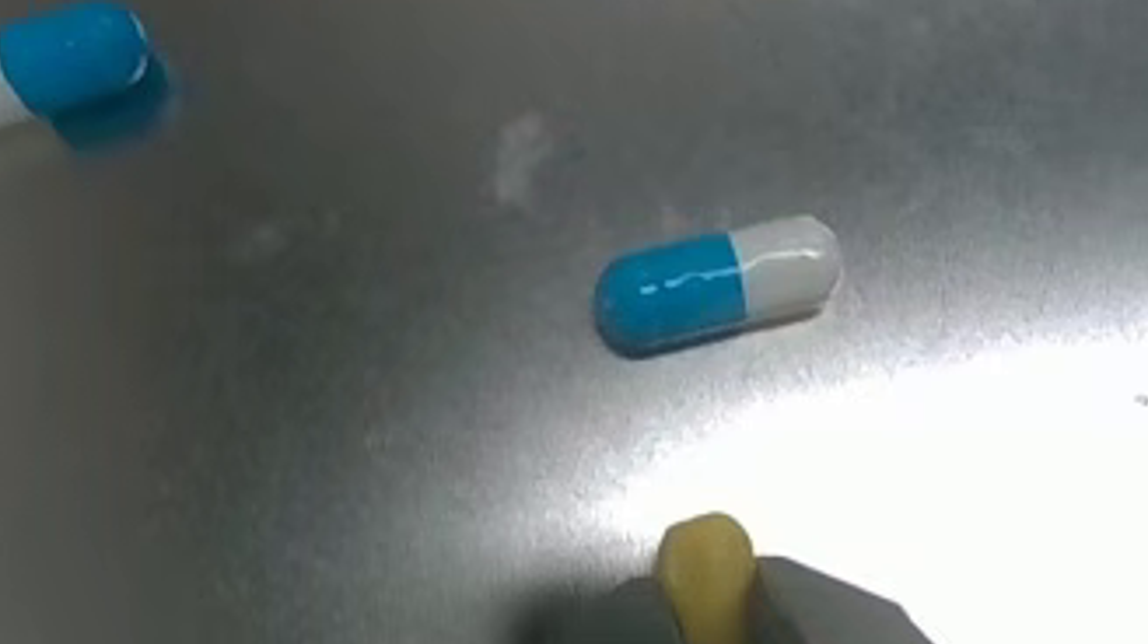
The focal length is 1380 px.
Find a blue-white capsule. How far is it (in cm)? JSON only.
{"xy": [771, 274], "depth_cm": 10.4}
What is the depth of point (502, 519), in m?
0.106
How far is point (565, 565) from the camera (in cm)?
10.5
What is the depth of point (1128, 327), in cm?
10.5
